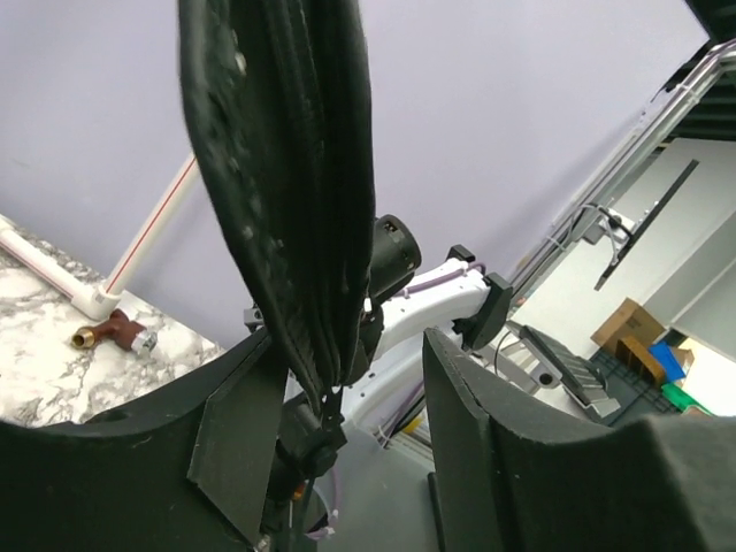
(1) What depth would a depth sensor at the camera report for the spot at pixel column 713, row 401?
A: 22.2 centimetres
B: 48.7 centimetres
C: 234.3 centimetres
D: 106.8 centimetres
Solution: C
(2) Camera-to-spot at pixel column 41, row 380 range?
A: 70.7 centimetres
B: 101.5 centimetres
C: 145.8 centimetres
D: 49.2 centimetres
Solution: D
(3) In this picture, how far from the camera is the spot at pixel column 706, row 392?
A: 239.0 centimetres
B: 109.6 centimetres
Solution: A
